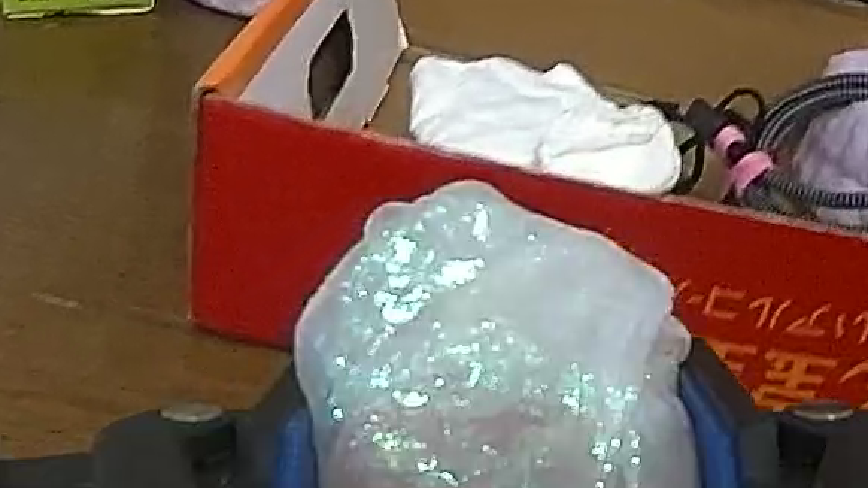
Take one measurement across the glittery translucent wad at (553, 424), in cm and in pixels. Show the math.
Physical size ≈ 4.2 cm
Edges: (311, 433), (688, 419)
Size in the image = √((688 − 311)² + (433 − 419)²) = 377 px
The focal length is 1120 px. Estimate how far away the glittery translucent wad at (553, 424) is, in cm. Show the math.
Distance = focal length × physical size / size in the image = 1120 × 4.2 / 377 = 12.5 cm
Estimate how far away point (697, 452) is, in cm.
12.1
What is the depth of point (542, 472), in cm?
11.6
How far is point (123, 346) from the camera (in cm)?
28.0
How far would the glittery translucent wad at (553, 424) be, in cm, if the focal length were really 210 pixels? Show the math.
Distance = focal length × physical size / size in the image = 210 × 4.2 / 377 = 2.3 cm
